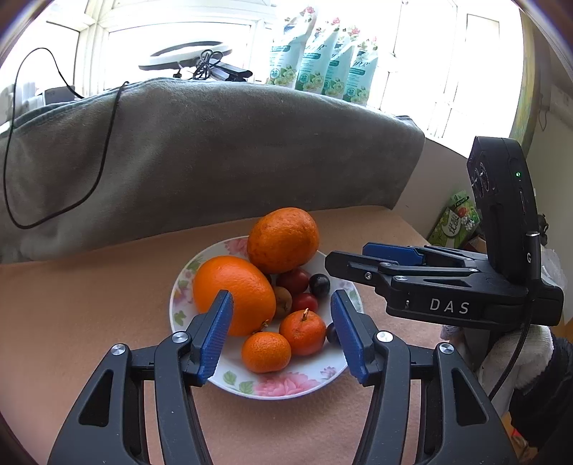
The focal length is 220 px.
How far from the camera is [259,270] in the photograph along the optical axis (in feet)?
0.664

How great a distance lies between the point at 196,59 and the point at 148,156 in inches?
11.76

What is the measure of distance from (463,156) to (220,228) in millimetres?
702

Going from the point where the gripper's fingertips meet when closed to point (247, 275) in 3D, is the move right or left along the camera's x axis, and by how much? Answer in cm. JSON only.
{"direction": "left", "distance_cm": 2.7}

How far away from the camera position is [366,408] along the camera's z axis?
0.140 meters

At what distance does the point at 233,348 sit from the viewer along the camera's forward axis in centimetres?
16.8

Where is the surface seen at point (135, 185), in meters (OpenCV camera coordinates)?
(-0.149, -0.053, 0.182)

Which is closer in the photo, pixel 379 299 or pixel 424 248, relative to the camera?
pixel 424 248

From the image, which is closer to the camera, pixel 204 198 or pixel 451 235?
pixel 204 198

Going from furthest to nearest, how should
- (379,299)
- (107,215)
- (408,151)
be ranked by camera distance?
(408,151) → (379,299) → (107,215)

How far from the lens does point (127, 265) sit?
21.2cm

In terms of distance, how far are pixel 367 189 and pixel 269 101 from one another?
0.241 metres

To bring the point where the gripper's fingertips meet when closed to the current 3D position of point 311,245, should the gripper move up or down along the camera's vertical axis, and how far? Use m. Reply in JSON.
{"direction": "up", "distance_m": 0.027}

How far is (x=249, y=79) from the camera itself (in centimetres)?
22.5

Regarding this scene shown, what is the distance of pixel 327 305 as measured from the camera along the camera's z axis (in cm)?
21.4

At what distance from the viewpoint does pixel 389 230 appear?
1.196 ft

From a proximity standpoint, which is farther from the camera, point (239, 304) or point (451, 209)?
point (451, 209)

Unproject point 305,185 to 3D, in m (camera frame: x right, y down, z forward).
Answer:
(0.033, -0.074, 0.307)

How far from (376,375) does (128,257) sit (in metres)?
0.272

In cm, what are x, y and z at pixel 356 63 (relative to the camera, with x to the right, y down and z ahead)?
(17.3, -41.2, 37.6)

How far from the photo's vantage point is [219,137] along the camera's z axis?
0.201 metres

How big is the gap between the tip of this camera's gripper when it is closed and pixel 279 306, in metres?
0.070

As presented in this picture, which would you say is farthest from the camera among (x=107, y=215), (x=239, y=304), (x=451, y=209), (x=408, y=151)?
(x=451, y=209)

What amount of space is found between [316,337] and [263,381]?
56 millimetres

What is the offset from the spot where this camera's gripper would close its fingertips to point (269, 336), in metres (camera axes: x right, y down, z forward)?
(-0.009, 0.038, 0.021)

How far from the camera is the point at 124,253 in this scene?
22.1 centimetres

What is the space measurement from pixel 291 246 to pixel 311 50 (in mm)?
426
